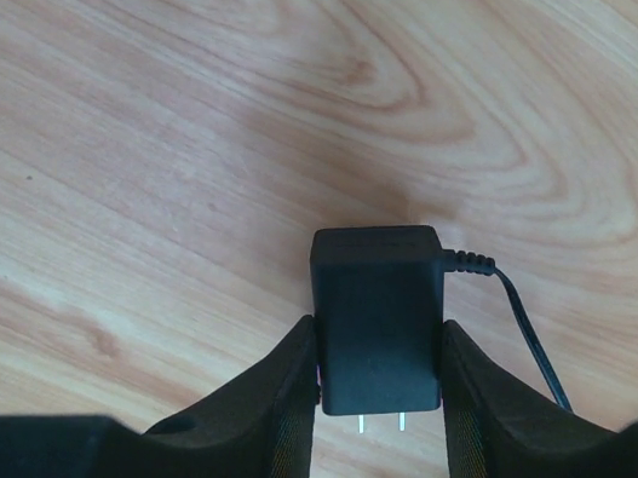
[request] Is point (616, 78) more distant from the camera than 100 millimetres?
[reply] Yep
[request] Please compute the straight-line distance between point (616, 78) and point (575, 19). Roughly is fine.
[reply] 21 millimetres
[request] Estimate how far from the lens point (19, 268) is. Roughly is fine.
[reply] 164 millimetres
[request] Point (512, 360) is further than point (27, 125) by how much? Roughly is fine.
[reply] 28 millimetres
